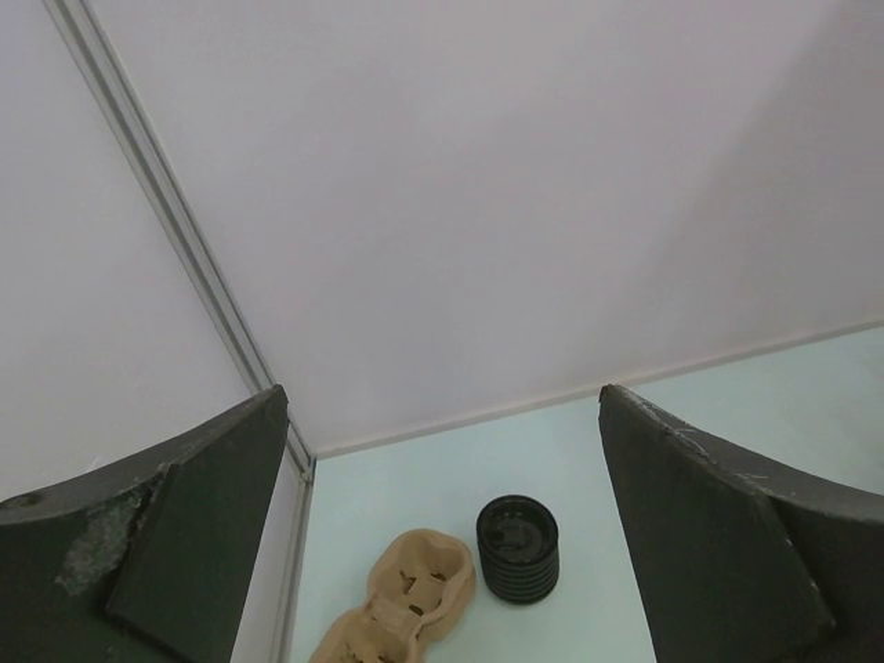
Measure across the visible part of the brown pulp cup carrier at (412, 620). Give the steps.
True size ≈ 8.9 cm
Edge pixels: (367, 589), (437, 638)
Size in the image = sqrt((437 - 367)^2 + (638 - 589)^2) = 85 px
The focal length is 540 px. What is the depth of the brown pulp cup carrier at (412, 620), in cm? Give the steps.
Distance from the camera = focal length * true size / size in the image = 540 * 8.9 / 85 = 56.5 cm
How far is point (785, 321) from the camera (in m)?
0.861
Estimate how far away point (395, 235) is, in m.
0.719
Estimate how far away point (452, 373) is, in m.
0.846
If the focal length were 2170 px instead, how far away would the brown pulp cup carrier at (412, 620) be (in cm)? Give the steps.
Distance from the camera = focal length * true size / size in the image = 2170 * 8.9 / 85 = 227.2 cm
